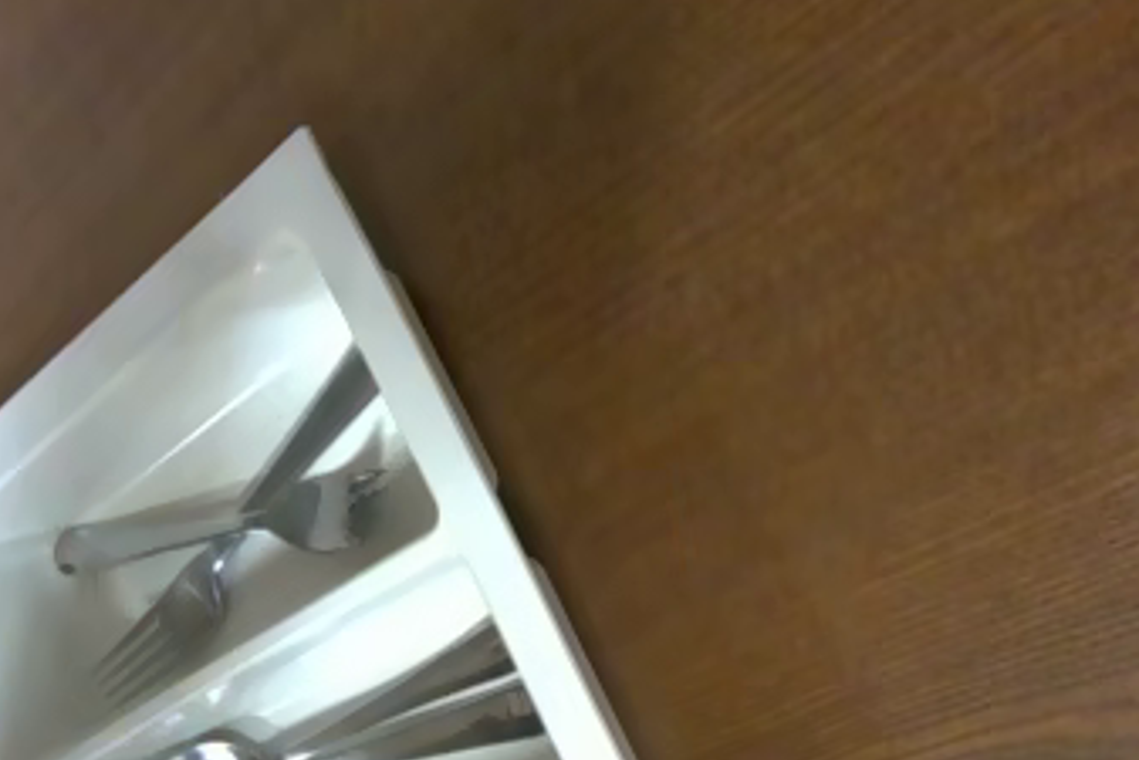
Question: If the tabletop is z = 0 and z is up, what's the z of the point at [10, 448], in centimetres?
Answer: 4.9

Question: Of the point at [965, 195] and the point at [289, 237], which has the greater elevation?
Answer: point at [289, 237]

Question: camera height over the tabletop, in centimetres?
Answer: 29.5

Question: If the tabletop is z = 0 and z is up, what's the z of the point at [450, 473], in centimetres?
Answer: 4.9

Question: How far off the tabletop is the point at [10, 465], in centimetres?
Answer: 4.8

